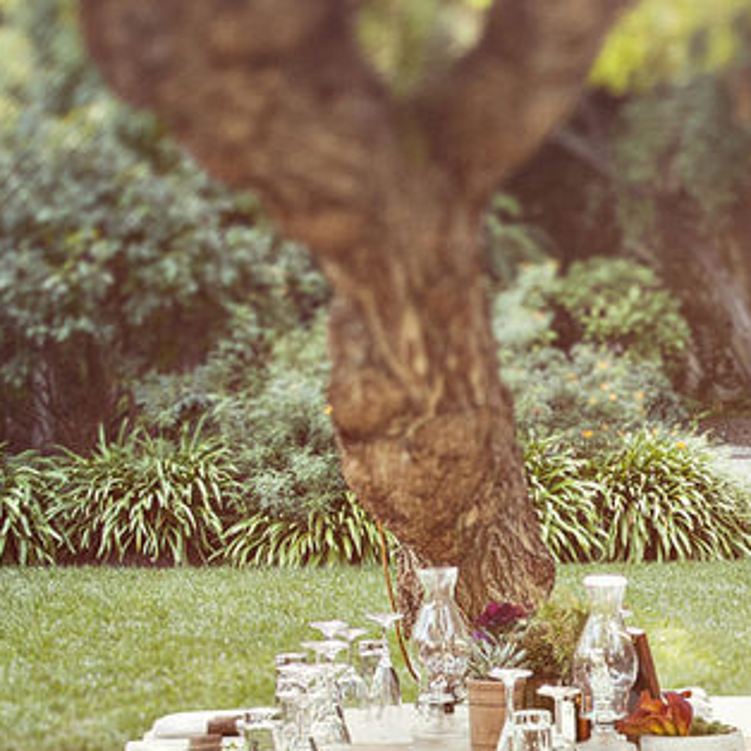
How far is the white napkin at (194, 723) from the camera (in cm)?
305.1
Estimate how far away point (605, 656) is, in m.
2.74
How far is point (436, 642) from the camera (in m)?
2.56
